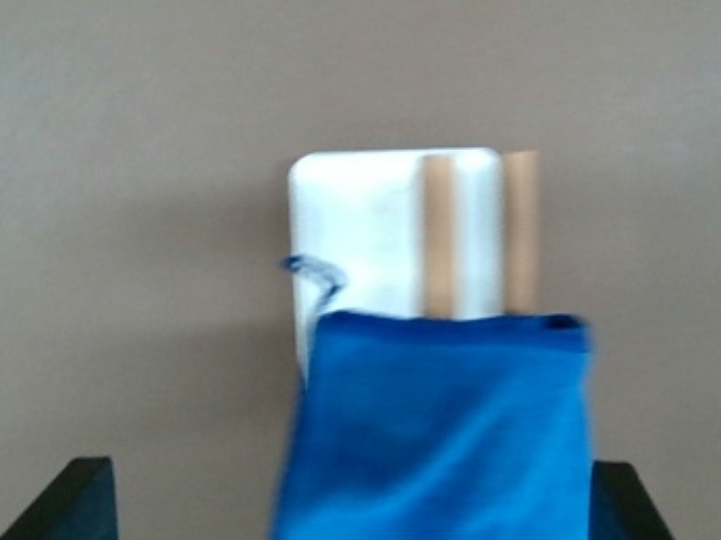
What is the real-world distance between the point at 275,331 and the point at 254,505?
8.9cm

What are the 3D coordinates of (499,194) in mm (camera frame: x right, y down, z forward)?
(75, -41, 429)

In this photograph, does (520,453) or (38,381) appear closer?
(520,453)

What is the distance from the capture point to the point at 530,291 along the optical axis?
1.437 feet

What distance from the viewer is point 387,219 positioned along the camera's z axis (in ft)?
1.336

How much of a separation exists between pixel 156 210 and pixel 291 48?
0.104 meters

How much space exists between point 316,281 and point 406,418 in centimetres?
14.6

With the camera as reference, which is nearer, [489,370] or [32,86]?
[489,370]

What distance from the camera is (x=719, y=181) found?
0.456 meters

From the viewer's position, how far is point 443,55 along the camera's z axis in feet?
1.364

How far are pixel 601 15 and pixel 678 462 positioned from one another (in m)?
0.261

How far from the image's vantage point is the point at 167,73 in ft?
1.281

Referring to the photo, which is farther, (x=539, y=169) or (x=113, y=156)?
(x=539, y=169)

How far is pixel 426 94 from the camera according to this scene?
1.365 feet

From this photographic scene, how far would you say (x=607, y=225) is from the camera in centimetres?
44.4

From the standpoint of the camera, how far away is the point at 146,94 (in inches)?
15.33

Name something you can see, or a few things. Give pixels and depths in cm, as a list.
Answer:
- rails (522, 235): 43.5 cm
- towel (437, 497): 27.1 cm

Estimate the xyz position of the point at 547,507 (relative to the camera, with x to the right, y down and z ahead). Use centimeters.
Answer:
(6.7, 8.5, 29.2)
